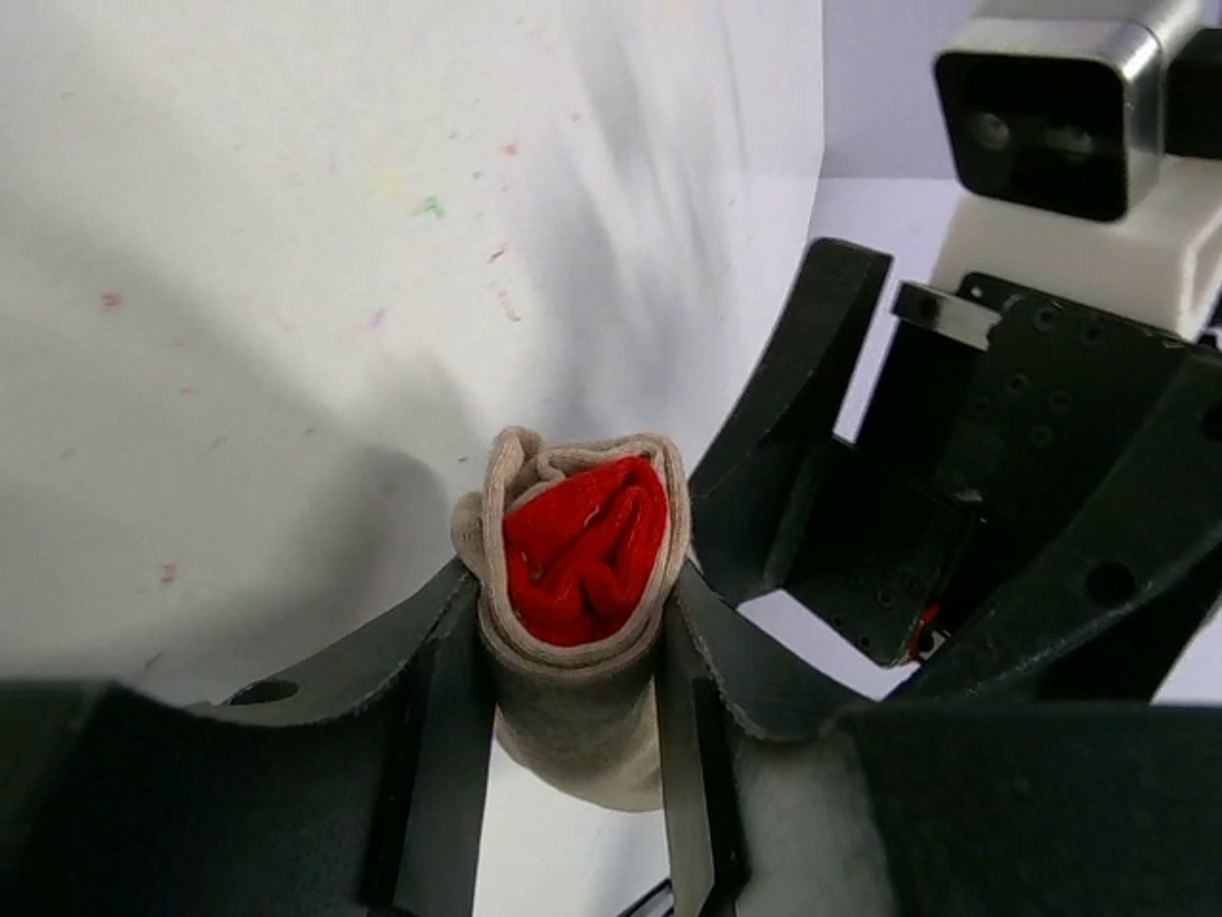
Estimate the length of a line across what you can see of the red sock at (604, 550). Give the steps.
Real span ≈ 2.9 cm
Edges: (507, 580), (668, 531)
Apparent span = sqrt((668 - 507)^2 + (580 - 531)^2) = 168 px
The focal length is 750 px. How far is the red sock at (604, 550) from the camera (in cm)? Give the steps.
Depth = focal length * real span / apparent span = 750 * 2.9 / 168 = 12.9 cm
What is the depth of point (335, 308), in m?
0.144
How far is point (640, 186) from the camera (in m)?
0.289
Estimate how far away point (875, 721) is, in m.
0.033
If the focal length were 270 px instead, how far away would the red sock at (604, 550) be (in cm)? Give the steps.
Depth = focal length * real span / apparent span = 270 * 2.9 / 168 = 4.7 cm
